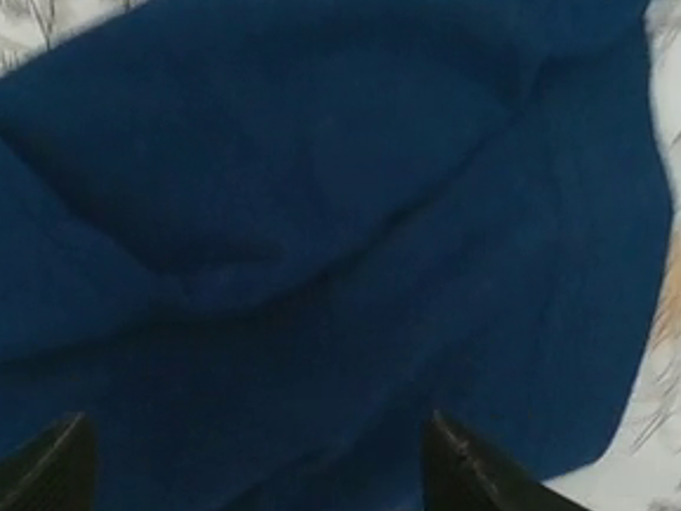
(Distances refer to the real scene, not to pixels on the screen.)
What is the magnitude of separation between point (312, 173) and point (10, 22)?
0.272 feet

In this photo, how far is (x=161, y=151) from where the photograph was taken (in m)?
0.218

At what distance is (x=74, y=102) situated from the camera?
0.713 feet

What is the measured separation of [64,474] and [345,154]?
0.119 meters

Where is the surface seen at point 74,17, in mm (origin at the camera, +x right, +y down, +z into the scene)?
(-65, -58, 225)

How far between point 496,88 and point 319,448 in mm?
94

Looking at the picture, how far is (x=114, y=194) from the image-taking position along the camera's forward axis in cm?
21.7

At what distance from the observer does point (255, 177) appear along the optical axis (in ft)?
0.721

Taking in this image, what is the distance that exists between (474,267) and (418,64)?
0.049 meters

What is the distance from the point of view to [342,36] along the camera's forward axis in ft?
0.720

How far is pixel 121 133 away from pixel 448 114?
0.253 feet

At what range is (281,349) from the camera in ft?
0.714

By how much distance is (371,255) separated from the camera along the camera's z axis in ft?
0.722

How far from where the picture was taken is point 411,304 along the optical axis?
220 millimetres

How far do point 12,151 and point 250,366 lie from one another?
0.247ft

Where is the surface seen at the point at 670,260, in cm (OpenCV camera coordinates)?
(8.0, 0.1, 23.3)

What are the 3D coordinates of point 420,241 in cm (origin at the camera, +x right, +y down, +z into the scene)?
(1.9, -0.3, 22.2)

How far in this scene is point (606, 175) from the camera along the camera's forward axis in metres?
0.227
